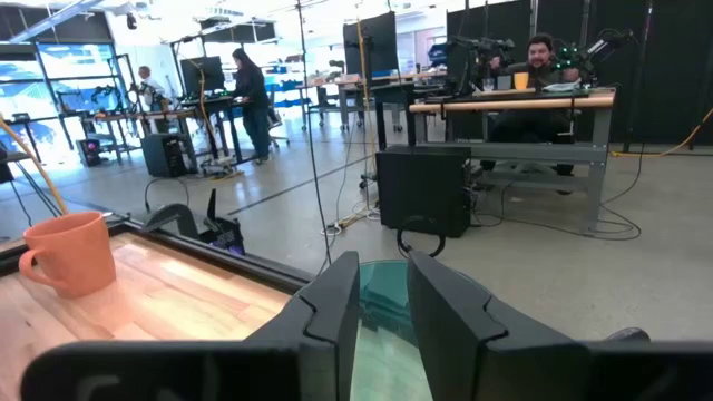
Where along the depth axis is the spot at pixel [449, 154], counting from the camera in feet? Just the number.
7.6

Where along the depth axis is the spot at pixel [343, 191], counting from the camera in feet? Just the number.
11.5

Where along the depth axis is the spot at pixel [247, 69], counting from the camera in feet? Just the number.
12.4

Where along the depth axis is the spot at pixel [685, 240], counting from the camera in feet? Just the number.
7.3

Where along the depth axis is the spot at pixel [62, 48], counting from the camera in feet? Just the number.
16.4

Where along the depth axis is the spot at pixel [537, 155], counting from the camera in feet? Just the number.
7.5

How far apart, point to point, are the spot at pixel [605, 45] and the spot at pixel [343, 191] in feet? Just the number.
7.7

